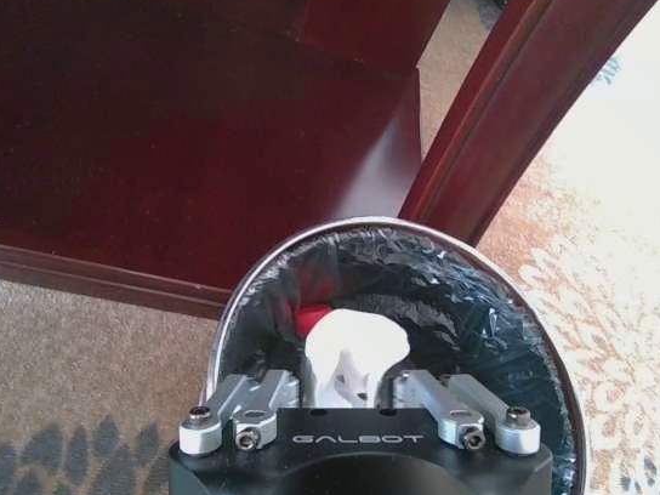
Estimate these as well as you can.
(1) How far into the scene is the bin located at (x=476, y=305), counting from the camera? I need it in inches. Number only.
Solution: 12.8
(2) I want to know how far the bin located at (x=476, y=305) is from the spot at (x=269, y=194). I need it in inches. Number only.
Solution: 11.8
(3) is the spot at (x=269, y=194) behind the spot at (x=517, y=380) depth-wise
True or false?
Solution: true
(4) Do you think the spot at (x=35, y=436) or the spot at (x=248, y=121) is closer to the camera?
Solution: spot at (x=35, y=436)
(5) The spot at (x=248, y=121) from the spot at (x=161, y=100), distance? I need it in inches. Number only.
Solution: 4.2
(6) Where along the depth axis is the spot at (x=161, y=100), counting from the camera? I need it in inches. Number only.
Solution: 22.9
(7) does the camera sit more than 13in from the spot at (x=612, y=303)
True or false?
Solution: true
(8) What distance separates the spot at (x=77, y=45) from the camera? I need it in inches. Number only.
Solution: 23.2
